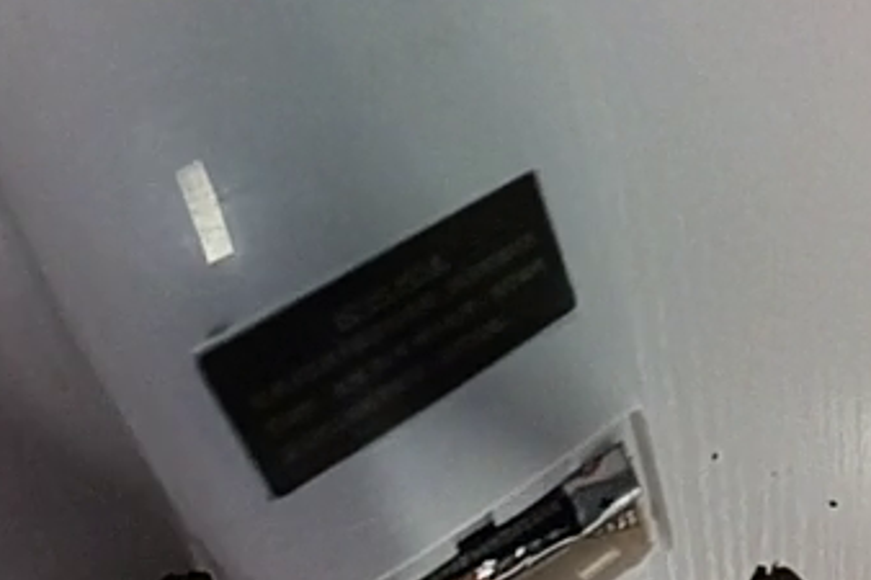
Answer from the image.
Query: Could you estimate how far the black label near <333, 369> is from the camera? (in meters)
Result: 0.080 meters, roughly.
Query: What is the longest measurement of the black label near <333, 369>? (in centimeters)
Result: Best guess, 3.7 centimeters.
